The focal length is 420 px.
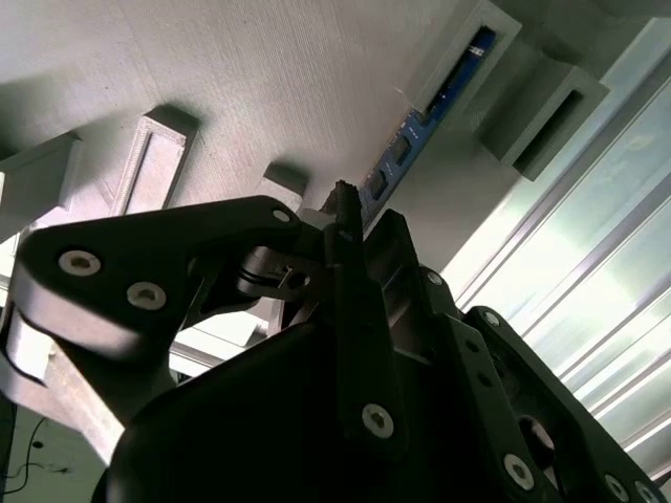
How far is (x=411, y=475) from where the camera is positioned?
6.5 cm

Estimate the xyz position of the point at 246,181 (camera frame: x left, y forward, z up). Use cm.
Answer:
(3.6, 17.0, 2.7)

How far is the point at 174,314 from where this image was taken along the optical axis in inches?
2.86

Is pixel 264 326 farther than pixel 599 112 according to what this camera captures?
Yes

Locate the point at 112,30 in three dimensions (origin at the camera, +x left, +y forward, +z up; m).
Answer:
(0.077, 0.142, 0.075)

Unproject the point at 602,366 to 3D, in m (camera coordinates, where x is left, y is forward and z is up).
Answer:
(-0.148, 0.227, -0.065)

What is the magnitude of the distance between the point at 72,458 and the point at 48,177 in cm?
177.0

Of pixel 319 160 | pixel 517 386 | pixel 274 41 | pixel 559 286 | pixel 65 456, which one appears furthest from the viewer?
pixel 65 456

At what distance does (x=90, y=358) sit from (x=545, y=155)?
0.139m

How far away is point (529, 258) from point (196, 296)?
154mm

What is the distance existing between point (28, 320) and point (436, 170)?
0.463 ft

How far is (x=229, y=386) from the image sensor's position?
2.70 inches

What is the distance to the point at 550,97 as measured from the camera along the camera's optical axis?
12.9 cm

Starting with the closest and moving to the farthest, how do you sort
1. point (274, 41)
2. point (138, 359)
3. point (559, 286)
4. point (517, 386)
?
point (138, 359) < point (517, 386) < point (274, 41) < point (559, 286)

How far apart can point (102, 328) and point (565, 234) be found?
0.609 feet

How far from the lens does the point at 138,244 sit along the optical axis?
3.26 inches

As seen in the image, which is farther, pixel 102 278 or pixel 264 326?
pixel 264 326

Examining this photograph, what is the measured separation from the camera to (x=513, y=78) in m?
0.147

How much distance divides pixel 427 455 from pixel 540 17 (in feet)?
0.466

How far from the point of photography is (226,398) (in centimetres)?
6.6

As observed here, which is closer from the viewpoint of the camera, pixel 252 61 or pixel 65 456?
pixel 252 61

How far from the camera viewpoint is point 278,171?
0.545ft

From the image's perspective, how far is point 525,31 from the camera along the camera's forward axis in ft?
0.461
